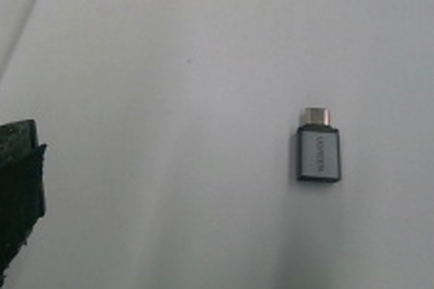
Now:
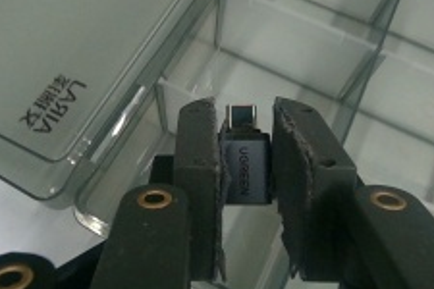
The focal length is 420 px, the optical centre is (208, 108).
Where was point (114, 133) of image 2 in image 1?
out of view
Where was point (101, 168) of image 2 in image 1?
out of view
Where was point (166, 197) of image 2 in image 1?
on the gripper
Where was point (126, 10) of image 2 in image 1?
out of view
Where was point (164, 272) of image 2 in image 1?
on the gripper
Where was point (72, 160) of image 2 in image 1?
out of view
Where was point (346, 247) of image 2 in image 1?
on the gripper
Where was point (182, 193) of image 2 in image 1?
on the gripper
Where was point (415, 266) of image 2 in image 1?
on the gripper
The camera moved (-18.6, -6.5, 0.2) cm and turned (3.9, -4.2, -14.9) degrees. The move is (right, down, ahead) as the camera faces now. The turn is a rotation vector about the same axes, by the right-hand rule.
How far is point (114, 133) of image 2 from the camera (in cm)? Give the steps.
Match in image 1: out of view, so can't triangulate
Depth by eye: about 13.5 cm
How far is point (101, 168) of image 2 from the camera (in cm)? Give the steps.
Match in image 1: out of view, so can't triangulate
Depth by eye: about 13.2 cm
